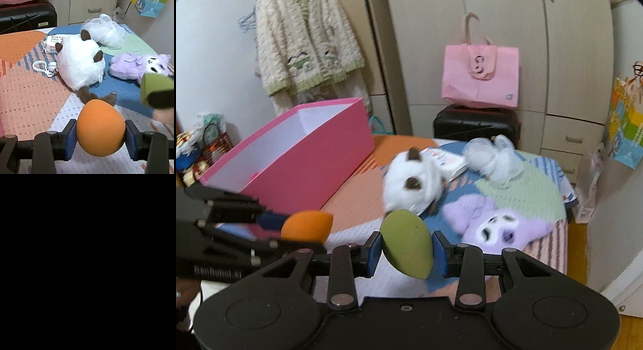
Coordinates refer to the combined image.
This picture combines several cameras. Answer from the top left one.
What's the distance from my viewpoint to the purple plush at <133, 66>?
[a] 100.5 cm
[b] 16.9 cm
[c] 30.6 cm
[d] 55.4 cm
[c]
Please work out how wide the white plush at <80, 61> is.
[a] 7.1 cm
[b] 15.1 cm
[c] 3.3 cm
[a]
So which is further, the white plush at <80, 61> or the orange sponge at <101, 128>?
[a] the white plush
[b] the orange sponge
[a]
